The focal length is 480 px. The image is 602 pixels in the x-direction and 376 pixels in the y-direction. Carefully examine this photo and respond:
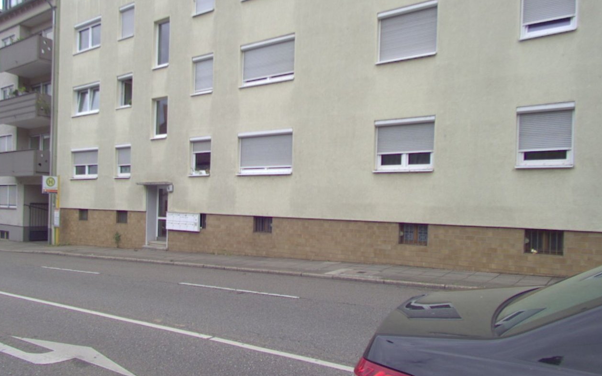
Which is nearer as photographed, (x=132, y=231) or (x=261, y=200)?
(x=261, y=200)

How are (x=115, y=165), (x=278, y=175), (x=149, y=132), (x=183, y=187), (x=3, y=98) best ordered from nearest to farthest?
(x=278, y=175)
(x=183, y=187)
(x=149, y=132)
(x=115, y=165)
(x=3, y=98)

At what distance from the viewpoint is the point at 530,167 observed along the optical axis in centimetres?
1153

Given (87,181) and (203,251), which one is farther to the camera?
(87,181)

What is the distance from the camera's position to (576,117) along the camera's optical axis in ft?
36.8

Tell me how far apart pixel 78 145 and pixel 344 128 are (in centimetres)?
1368

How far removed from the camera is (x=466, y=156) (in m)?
12.3

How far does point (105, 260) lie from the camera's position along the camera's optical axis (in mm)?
15980

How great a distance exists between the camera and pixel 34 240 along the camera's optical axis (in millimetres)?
24540

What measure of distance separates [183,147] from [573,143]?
12046 mm

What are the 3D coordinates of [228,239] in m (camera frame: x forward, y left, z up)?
(16.25, 2.50, -1.73)

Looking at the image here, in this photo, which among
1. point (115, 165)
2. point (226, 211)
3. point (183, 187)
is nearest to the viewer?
point (226, 211)

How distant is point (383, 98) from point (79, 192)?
14.9 metres

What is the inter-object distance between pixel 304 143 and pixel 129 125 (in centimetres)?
863

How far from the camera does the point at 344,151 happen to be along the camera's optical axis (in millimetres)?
13982

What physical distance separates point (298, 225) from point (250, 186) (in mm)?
2205

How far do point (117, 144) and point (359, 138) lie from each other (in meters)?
11.2

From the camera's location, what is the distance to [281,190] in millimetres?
15094

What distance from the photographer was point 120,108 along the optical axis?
1970 centimetres

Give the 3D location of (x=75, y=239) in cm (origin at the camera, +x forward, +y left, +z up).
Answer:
(2118, 1049, -236)

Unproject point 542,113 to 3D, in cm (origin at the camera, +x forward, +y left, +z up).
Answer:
(1160, -539, 162)

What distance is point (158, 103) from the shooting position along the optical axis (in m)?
19.0
